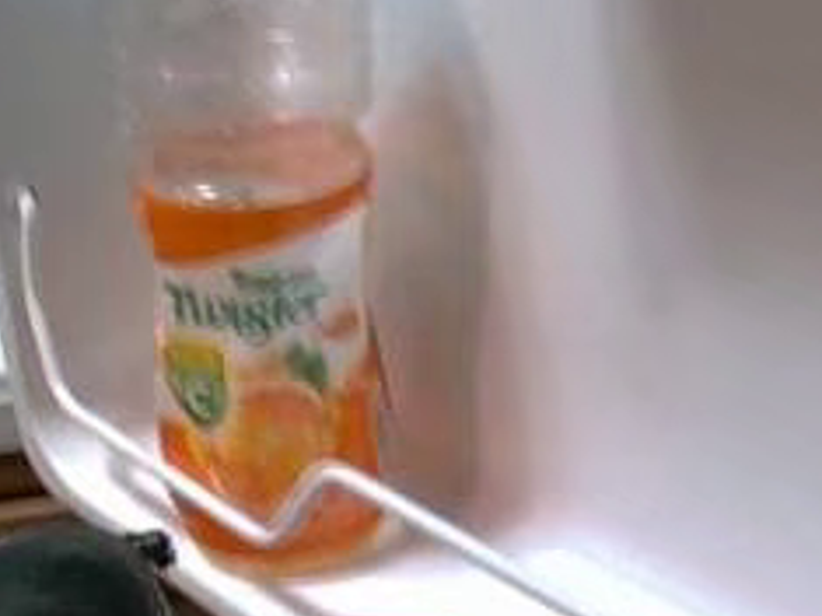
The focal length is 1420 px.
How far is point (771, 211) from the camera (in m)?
0.28
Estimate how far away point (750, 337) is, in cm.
29.1
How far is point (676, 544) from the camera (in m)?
0.33
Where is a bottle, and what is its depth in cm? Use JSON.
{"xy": [246, 43], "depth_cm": 31.7}
